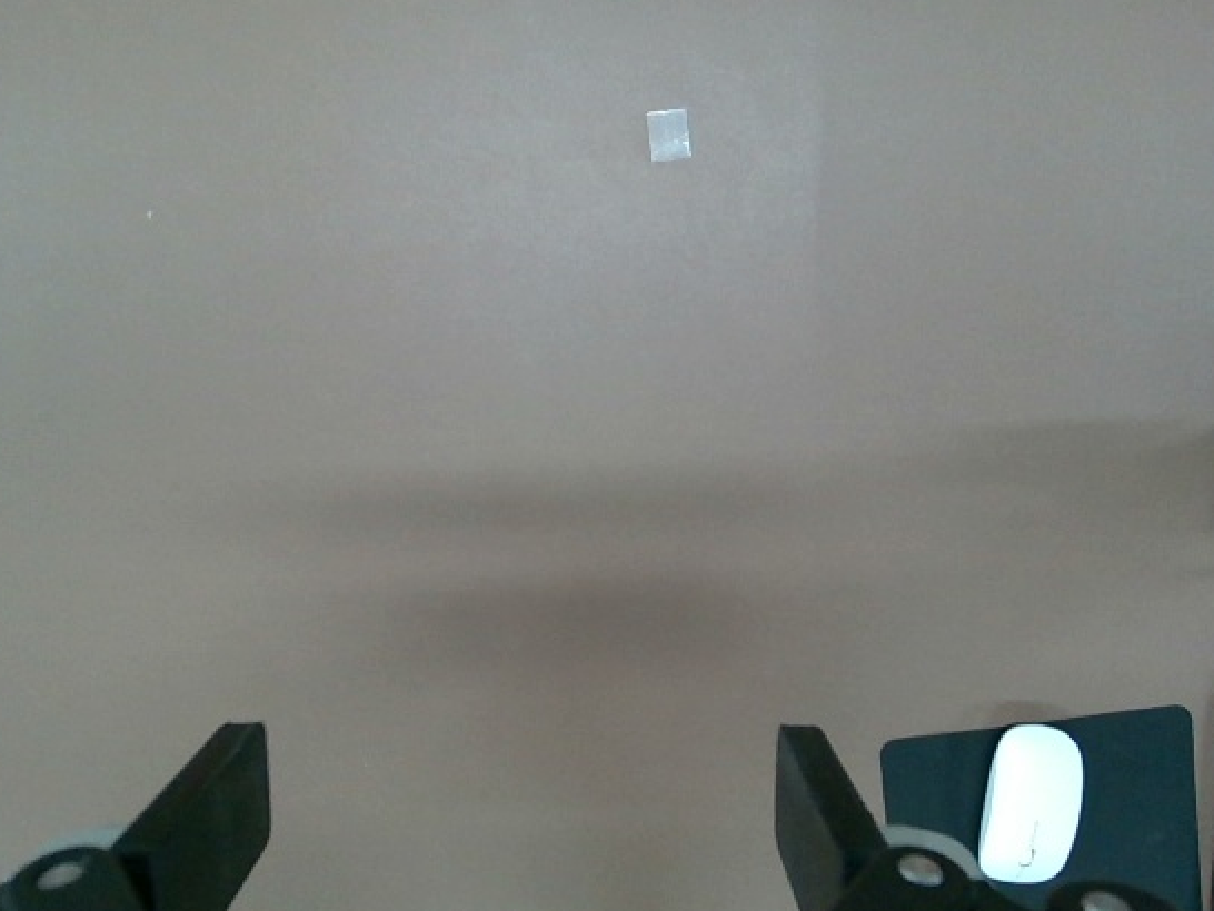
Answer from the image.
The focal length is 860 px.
longest extent of the mouse at (1030, 803) - 10.7 cm
